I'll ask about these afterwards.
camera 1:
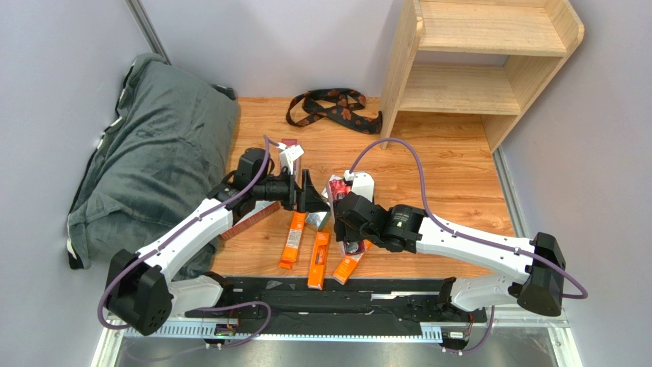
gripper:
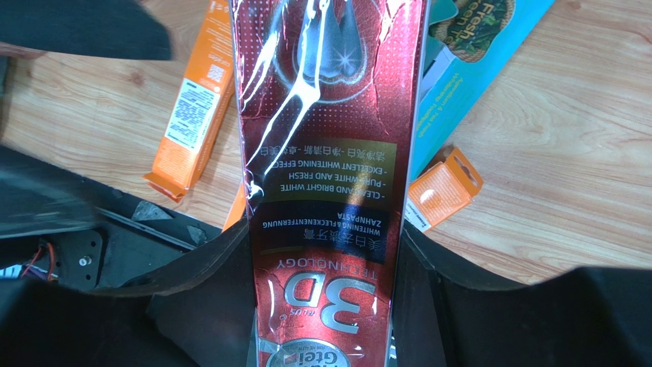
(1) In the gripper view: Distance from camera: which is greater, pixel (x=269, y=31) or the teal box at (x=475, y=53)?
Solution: Out of pixel (x=269, y=31) and the teal box at (x=475, y=53), the one further from the camera is the teal box at (x=475, y=53).
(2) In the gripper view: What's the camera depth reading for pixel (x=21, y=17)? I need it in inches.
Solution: The distance between the camera and pixel (x=21, y=17) comes out to 4.7 in.
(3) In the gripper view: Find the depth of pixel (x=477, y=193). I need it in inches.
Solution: Pixel (x=477, y=193) appears at a camera distance of 9.6 in.
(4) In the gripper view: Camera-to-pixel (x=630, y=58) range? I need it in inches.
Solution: Pixel (x=630, y=58) is at a depth of 9.1 in.
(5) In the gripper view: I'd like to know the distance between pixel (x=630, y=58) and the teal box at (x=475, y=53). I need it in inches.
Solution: Measured point to point, pixel (x=630, y=58) and the teal box at (x=475, y=53) are 4.9 in apart.
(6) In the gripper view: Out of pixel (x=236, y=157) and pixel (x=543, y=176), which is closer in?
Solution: Between pixel (x=543, y=176) and pixel (x=236, y=157), the nearer to the camera turns out to be pixel (x=543, y=176).
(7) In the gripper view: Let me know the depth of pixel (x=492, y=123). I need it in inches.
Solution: The range from the camera to pixel (x=492, y=123) is 10.1 in.
